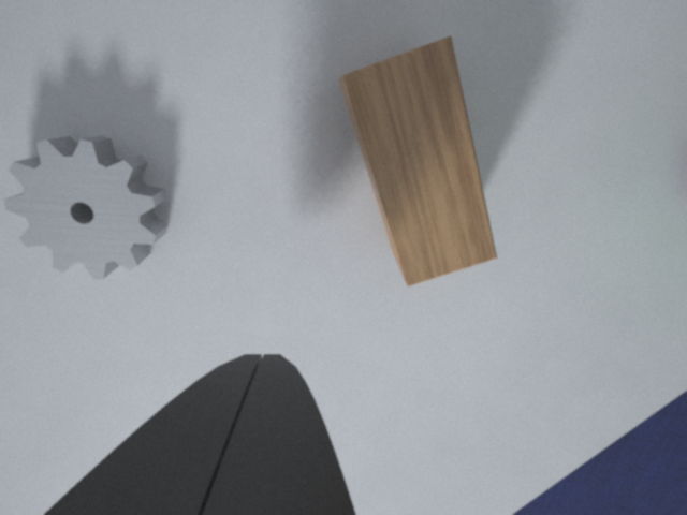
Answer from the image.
**Question:** Check: the gear at (93,187) nearer than 200 millimetres to camera? (Y/N)
**Answer:** Y

**Question:** Based on this photo, what's the distance between the block at (421,160) and the gear at (93,187)? I need it in millimeters. No need to be exact. Don't use digits.
**Answer:** ninety-seven millimetres

**Question:** If you stretched a string from the point at (12,359) straight to the point at (532,453), how long would it be? I need it in millimeters. No need to be exact. Don't use digits.
**Answer:** two hundred twenty-three millimetres

**Question:** How far is the point at (249,64) away from the point at (513,382)? I need it in millimeters. No need to be exact. Don't use digits.
**Answer:** one hundred fifty-eight millimetres

**Question:** Pick the farther one: the point at (249,64) or the point at (532,453).
**Answer:** the point at (532,453)

**Question:** Tell which is farther away: the block at (421,160) or the point at (616,455).
**Answer:** the point at (616,455)

